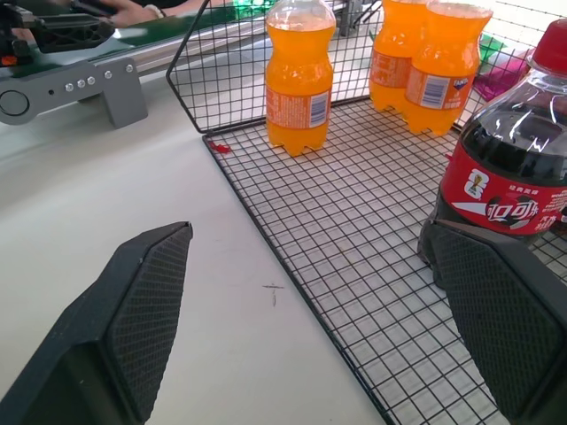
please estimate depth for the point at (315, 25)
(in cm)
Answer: About 27.6 centimetres.
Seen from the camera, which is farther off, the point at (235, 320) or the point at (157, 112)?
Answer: The point at (157, 112).
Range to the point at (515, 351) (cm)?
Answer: About 6.6 centimetres.
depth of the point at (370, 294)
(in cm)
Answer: About 23.0 centimetres.
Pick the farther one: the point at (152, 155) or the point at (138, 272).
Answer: The point at (152, 155).
